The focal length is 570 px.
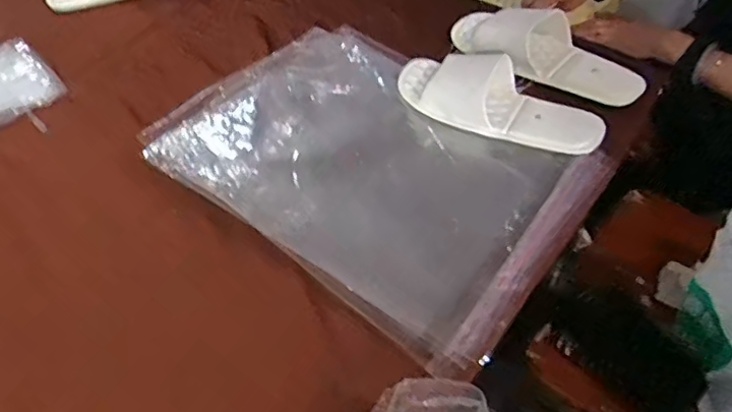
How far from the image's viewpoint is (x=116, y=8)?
32.44 inches

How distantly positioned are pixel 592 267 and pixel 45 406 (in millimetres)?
775

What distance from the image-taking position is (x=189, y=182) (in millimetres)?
560

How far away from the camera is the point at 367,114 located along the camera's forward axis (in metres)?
0.65

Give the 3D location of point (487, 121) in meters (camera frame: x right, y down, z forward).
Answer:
(0.131, -0.091, 0.613)

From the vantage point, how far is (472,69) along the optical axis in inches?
25.40

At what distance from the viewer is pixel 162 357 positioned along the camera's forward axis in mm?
501

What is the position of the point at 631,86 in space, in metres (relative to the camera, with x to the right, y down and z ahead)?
(0.307, -0.138, 0.659)

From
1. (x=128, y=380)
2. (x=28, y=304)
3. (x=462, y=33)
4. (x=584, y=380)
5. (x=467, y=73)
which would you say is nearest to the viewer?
(x=128, y=380)

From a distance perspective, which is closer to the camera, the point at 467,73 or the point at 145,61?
the point at 467,73

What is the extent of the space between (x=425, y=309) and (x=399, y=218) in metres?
0.10

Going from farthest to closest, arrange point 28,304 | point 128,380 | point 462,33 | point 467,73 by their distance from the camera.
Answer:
point 462,33, point 467,73, point 28,304, point 128,380

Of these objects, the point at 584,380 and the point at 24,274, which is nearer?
the point at 24,274

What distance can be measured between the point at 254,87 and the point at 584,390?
60.4cm

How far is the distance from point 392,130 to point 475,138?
0.09 metres

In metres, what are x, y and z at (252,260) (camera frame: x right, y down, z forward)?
(-0.105, 0.051, 0.531)

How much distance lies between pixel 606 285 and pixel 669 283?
88mm

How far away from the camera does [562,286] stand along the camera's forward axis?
91.4 cm

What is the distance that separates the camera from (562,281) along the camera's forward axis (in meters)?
0.92

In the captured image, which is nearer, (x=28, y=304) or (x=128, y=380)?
(x=128, y=380)

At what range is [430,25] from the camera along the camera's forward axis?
74.2 cm

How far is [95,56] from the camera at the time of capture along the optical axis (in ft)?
2.46

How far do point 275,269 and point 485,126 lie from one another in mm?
271
